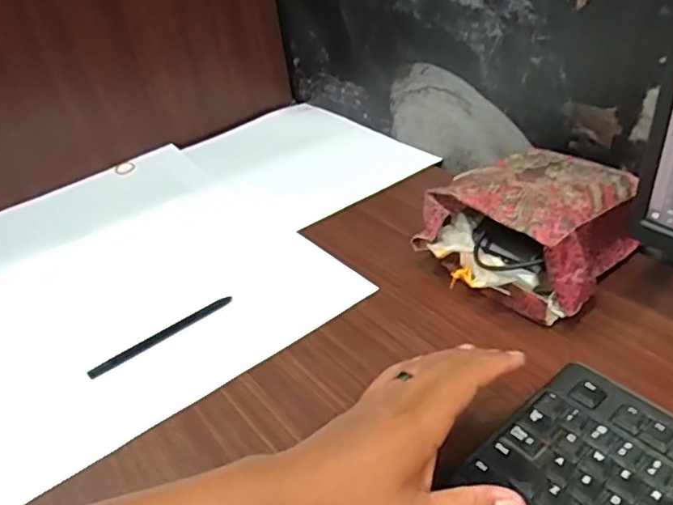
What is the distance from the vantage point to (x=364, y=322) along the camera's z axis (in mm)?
523

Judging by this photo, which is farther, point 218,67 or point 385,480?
point 218,67

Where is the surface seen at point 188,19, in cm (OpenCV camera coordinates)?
(-21.3, -33.8, 85.6)

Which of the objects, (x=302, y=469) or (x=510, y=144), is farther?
(x=510, y=144)

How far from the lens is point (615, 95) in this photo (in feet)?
1.693

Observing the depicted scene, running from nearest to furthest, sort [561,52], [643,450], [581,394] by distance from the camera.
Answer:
[643,450] → [581,394] → [561,52]

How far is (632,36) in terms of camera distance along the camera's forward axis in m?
0.480

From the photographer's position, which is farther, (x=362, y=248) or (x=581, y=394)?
(x=362, y=248)

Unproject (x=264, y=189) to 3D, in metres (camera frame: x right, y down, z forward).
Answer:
(-0.107, -0.093, 0.872)

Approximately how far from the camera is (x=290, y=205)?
2.913 feet

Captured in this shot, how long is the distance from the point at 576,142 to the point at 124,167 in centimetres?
61.0

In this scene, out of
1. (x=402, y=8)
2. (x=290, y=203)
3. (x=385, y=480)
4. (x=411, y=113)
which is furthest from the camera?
(x=290, y=203)

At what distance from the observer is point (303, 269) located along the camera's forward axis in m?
0.898

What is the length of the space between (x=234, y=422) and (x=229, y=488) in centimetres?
13.8

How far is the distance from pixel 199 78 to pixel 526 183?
0.585m

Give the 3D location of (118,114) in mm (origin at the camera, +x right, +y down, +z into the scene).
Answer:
(-314, -200, 866)

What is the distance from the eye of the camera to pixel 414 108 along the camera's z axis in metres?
0.763

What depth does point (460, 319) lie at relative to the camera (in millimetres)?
510

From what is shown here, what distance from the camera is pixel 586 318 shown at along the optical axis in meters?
0.484

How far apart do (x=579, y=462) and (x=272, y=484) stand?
0.623 feet

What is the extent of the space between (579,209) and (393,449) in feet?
0.860

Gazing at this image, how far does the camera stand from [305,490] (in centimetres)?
31.5

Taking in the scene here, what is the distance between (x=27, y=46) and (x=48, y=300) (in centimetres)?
36.3
